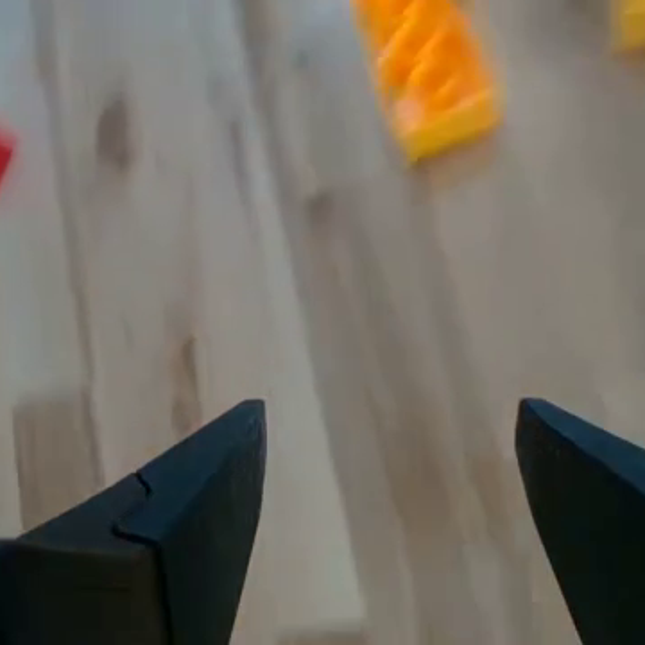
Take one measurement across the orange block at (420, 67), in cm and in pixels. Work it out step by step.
Actual size ≈ 3.4 cm
Edge pixels: (377, 84), (481, 45)
Size in the image = sqrt((481 - 377)^2 + (84 - 45)^2) = 111 px
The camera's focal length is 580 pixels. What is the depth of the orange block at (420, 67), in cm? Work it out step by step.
Depth = focal length * actual size / size in the image = 580 * 3.4 / 111 = 17.8 cm
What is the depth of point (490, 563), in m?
0.174
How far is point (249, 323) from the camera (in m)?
0.210
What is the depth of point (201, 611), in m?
0.071
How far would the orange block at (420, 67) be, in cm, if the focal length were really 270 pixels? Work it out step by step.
Depth = focal length * actual size / size in the image = 270 * 3.4 / 111 = 8.3 cm
